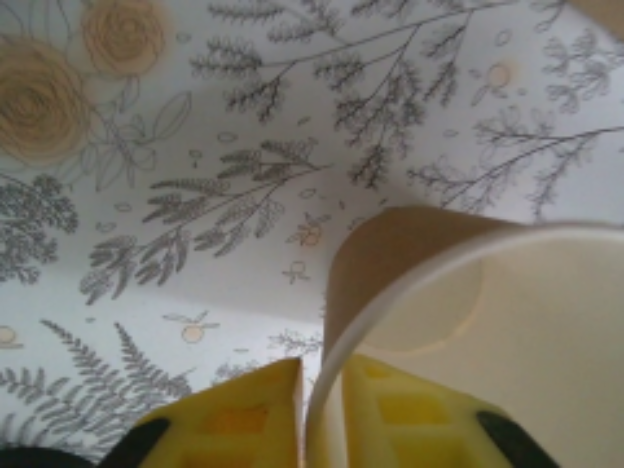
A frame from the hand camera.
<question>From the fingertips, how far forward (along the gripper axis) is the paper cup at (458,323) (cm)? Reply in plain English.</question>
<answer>5.8 centimeters.</answer>
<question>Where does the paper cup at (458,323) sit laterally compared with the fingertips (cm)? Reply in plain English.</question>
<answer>Roughly 5.8 centimeters right for the paper cup at (458,323).</answer>
